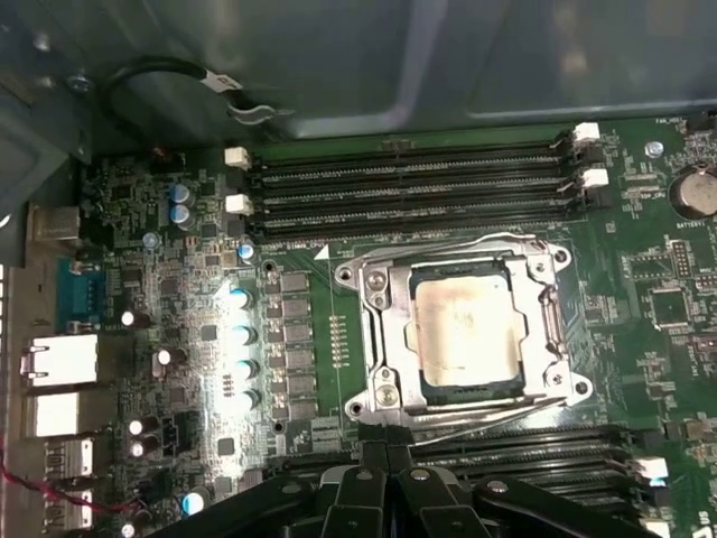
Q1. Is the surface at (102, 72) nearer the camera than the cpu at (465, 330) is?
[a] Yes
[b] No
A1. [a] Yes

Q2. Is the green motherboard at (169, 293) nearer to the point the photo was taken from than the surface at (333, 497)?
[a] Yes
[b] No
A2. [b] No

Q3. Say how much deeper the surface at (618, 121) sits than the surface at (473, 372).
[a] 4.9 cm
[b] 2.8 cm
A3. [b] 2.8 cm

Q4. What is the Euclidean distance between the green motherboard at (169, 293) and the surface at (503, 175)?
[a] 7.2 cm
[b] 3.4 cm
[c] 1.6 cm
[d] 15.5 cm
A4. [d] 15.5 cm

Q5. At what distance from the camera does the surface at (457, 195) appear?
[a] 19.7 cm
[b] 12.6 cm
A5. [a] 19.7 cm

